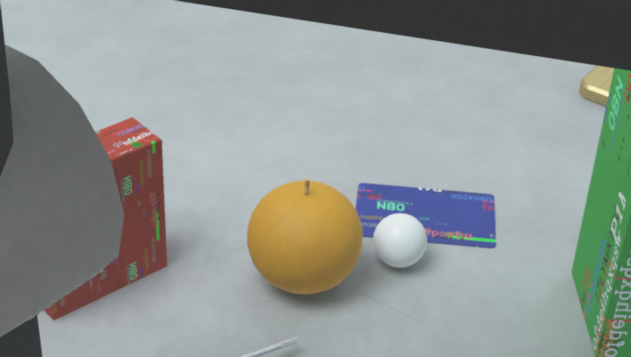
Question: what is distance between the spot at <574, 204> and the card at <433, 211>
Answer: approx 91 millimetres

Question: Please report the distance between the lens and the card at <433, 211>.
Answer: 760 millimetres, roughly.

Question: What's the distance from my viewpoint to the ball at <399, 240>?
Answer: Close to 697 millimetres.

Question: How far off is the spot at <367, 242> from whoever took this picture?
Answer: Looks like 734 millimetres.

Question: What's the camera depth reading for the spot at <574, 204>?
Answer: 773 millimetres.

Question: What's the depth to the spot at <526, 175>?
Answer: Approximately 797 millimetres.

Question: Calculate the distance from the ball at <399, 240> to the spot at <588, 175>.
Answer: Best guess: 169 millimetres.

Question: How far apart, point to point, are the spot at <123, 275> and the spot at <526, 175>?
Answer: Estimated: 272 millimetres.

